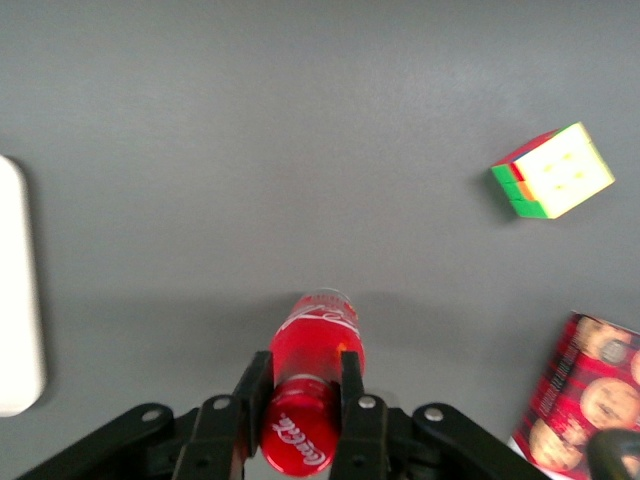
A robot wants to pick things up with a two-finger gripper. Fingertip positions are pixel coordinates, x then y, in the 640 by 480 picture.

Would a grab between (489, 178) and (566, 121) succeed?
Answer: Yes

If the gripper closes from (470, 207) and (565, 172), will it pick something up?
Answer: No

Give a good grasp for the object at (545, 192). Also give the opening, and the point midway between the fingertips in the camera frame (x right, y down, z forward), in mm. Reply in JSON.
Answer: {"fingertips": [[510, 138], [576, 210]], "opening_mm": 87, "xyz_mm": [191, -58, 334]}

